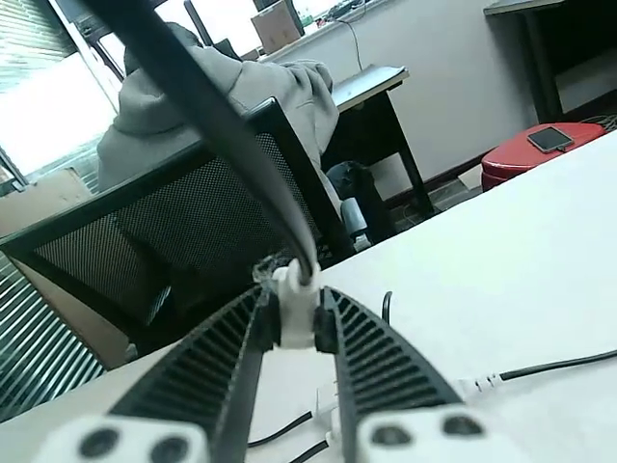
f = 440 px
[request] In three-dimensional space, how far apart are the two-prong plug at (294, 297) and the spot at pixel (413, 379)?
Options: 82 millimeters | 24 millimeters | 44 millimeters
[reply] 44 millimeters
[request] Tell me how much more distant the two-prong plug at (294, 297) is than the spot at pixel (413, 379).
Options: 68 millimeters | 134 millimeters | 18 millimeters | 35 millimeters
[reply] 35 millimeters
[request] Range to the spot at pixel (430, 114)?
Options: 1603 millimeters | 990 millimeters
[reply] 1603 millimeters
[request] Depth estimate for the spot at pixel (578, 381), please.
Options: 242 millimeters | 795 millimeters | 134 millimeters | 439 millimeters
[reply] 242 millimeters
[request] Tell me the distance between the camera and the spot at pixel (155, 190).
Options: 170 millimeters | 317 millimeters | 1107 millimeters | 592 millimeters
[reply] 592 millimeters
